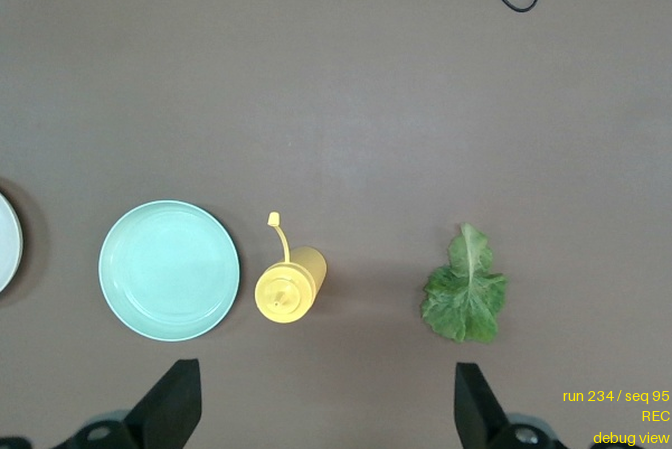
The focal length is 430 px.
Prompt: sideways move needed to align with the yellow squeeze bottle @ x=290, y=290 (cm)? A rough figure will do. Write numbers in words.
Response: six centimetres left

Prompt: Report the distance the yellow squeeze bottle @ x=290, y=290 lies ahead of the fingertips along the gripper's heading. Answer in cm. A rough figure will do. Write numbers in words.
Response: twenty-eight centimetres

